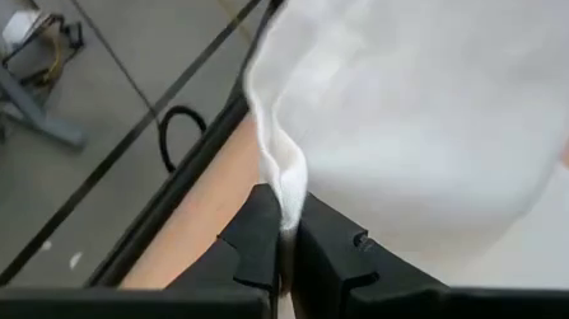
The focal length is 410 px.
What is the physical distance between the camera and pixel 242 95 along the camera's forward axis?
50.8cm

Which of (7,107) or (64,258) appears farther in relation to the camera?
(7,107)

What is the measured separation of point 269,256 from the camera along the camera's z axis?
6.9 cm

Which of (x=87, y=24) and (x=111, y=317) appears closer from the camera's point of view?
(x=111, y=317)

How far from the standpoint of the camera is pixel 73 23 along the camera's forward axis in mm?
2742

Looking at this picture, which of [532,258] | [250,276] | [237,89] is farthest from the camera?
[237,89]

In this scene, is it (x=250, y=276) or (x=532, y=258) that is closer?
(x=250, y=276)

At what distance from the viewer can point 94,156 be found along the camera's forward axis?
1857 millimetres

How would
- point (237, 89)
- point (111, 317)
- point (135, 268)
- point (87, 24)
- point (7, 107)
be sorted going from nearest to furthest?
point (111, 317)
point (135, 268)
point (237, 89)
point (7, 107)
point (87, 24)

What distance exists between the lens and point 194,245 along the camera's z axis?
403mm

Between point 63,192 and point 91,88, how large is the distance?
0.761m

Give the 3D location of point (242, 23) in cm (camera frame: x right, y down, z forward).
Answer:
(-25.0, -79.4, 235.7)

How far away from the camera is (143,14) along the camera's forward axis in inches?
105.26

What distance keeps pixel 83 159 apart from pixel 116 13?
140.3cm

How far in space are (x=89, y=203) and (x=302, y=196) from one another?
70.20 inches

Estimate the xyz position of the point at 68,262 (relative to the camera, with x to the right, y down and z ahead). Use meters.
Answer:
(-0.821, 0.392, 1.496)

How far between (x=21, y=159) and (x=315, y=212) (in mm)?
2310

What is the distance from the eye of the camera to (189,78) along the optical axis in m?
2.093

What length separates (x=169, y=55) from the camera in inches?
89.12

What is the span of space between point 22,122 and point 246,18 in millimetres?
1421

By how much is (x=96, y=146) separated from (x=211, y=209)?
5.572 ft

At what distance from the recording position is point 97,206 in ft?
5.421

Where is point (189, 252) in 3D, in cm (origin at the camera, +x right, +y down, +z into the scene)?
(-9.4, 9.1, 40.0)
